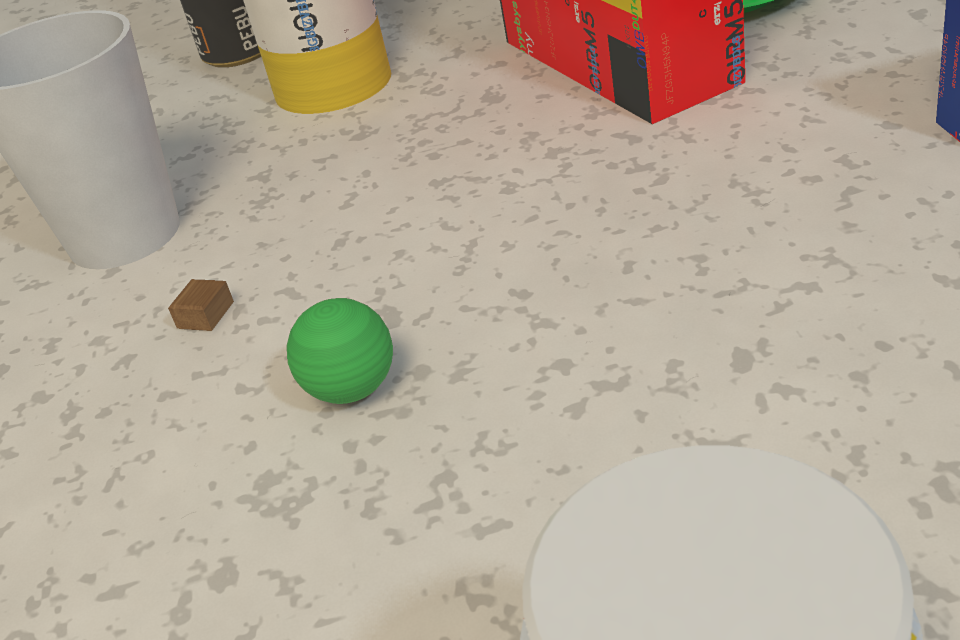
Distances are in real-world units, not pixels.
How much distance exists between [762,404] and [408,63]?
388mm

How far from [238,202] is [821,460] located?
13.88 inches

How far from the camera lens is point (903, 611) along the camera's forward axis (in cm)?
20.8

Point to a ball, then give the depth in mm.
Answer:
(339, 350), 427 mm

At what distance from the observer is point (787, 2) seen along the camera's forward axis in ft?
2.243

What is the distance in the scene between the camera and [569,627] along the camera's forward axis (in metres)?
0.217

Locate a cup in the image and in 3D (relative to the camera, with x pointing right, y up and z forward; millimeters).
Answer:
(86, 137), at (-186, 86, 523)

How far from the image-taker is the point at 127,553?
409 millimetres

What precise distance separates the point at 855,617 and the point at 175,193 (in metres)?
0.501

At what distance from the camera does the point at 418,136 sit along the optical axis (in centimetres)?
62.9

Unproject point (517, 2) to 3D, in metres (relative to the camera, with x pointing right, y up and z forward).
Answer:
(0.023, 0.193, 0.670)

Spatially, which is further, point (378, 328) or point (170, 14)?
point (170, 14)

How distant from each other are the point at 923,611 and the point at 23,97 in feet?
1.392

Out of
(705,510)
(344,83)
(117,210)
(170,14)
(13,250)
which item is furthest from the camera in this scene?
(170,14)

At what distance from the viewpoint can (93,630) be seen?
0.382 metres

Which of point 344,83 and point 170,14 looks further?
point 170,14

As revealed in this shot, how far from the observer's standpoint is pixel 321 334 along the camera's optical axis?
16.85 inches

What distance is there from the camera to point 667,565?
0.739ft

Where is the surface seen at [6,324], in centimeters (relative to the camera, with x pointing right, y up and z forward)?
(-23.5, -0.2, 54.8)
